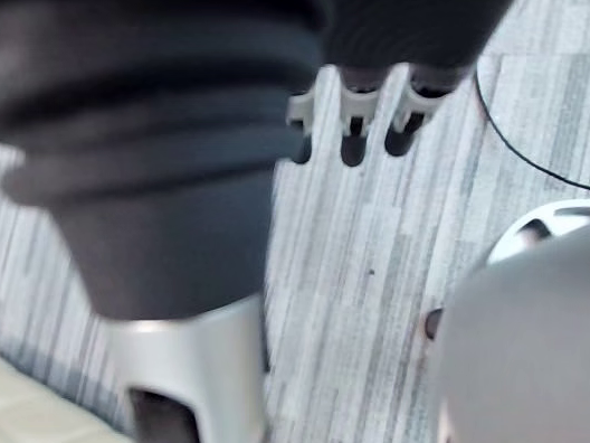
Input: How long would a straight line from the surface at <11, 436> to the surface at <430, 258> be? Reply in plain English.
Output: The distance separating the surface at <11, 436> and the surface at <430, 258> is roughly 819 mm.
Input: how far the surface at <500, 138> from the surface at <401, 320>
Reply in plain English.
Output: The straight-line distance between the surface at <500, 138> and the surface at <401, 320> is 338 mm.
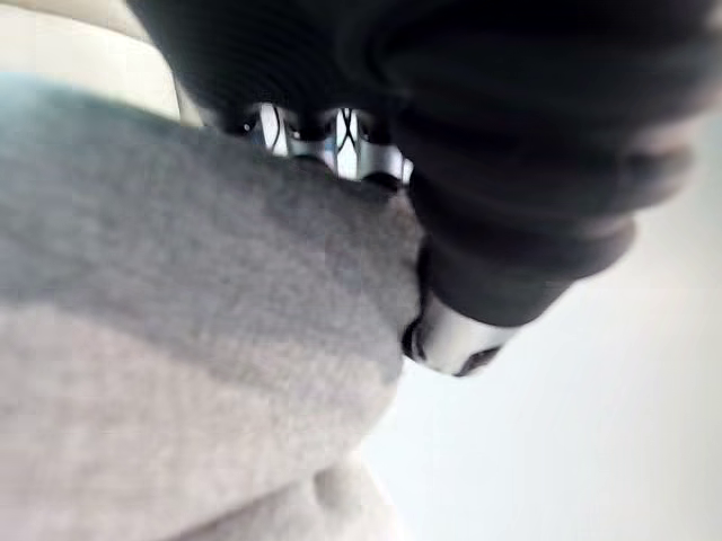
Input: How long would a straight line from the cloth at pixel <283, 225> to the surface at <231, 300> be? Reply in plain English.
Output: The distance separating the cloth at pixel <283, 225> and the surface at <231, 300> is roughly 20 mm.
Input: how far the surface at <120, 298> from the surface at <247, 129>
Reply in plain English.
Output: The straight-line distance between the surface at <120, 298> and the surface at <247, 129> is 49 mm.
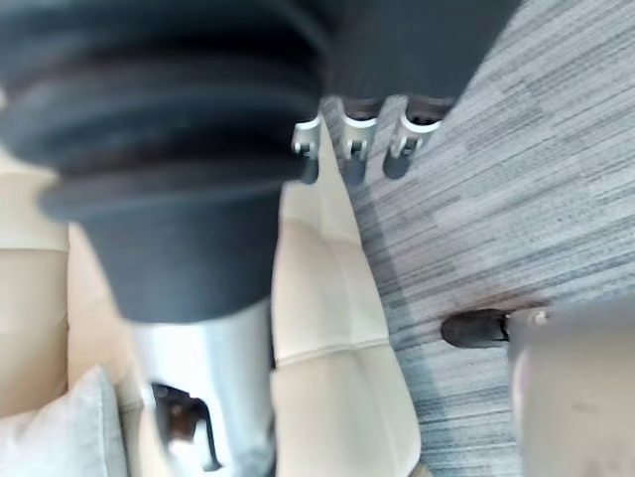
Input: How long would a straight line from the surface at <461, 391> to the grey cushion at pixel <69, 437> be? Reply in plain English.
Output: The distance separating the surface at <461, 391> and the grey cushion at pixel <69, 437> is roughly 611 mm.
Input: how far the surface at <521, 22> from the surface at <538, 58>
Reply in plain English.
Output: The straight-line distance between the surface at <521, 22> and the surface at <538, 58> is 92 mm.
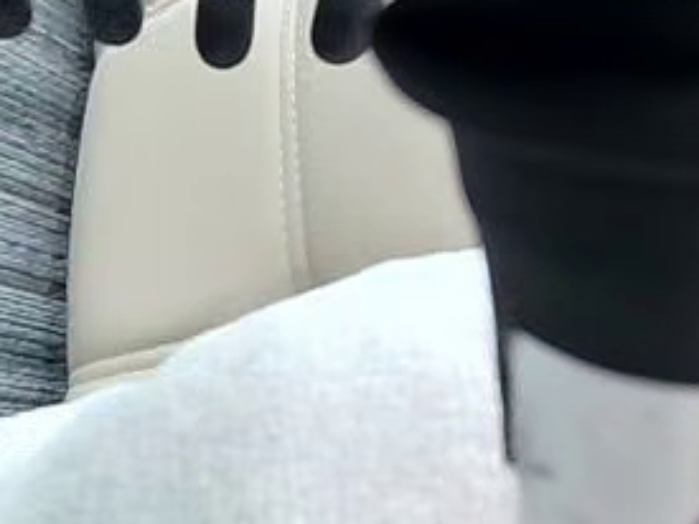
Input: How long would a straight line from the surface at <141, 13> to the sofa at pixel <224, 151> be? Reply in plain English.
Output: The distance separating the surface at <141, 13> and the sofa at pixel <224, 151> is roughly 134 mm.
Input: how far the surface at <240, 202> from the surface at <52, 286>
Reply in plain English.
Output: The straight-line distance between the surface at <240, 202> and the surface at <52, 286> is 166 mm.
